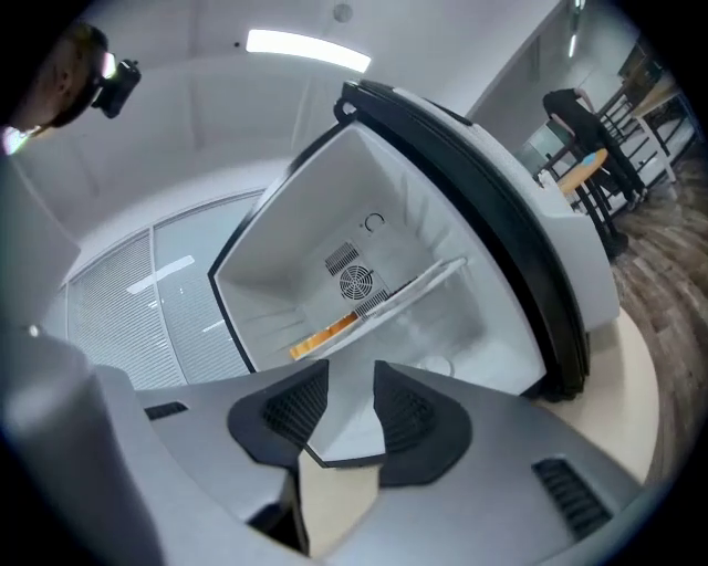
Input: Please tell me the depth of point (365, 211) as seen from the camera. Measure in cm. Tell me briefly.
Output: 39.2 centimetres or so.
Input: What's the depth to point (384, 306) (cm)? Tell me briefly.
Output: It's 21.7 centimetres away.
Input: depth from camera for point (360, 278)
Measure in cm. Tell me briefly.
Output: Approximately 39.5 centimetres.
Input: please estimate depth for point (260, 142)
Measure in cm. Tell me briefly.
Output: 169.3 centimetres, roughly.
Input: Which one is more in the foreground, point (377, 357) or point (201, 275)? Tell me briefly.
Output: It's point (377, 357).
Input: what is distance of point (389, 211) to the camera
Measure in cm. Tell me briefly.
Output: It's roughly 36.9 centimetres from the lens.
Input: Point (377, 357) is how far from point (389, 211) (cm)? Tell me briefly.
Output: The distance is about 35.5 centimetres.
